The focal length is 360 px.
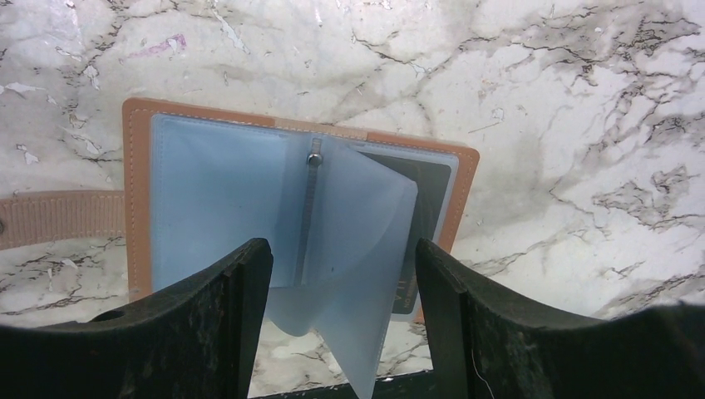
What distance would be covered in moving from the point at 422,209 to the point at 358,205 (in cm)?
4.8

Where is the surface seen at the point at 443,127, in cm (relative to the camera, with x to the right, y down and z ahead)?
(4.4, -3.6, 17.7)

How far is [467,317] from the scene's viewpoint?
0.081 m

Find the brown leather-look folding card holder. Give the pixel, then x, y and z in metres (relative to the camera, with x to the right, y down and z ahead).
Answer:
(212, 195), at (-0.063, -0.002, 0.158)

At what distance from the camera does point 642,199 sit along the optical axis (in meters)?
0.221

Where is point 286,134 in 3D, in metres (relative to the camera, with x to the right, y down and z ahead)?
(-0.030, -0.030, 0.159)

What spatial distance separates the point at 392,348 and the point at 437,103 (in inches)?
5.79

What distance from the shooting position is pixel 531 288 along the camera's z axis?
228mm

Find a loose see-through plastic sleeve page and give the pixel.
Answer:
[366, 241]

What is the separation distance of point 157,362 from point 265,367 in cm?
15.8

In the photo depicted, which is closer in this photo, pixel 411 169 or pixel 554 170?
pixel 411 169

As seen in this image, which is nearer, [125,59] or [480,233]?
[125,59]

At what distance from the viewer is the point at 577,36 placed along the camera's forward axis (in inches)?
6.87

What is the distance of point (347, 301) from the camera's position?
6.37 inches

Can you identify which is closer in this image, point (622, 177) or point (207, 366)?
point (207, 366)

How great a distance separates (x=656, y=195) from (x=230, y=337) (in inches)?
10.12

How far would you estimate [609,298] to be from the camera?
247mm

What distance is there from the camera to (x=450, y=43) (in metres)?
0.163

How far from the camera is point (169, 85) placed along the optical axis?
5.74 inches
